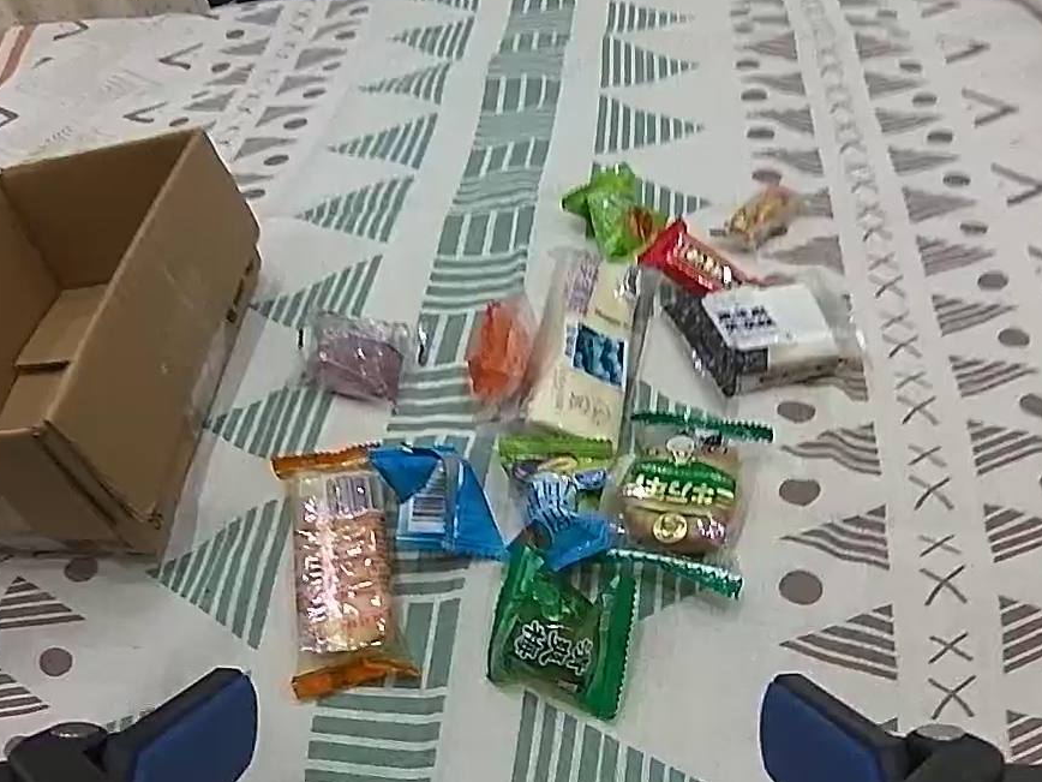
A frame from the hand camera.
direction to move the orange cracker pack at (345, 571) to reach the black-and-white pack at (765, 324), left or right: right
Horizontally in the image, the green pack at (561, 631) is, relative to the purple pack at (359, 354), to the right.
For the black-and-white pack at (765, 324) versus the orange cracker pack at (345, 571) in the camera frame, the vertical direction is up.
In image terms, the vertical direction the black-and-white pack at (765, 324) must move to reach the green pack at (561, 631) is down.
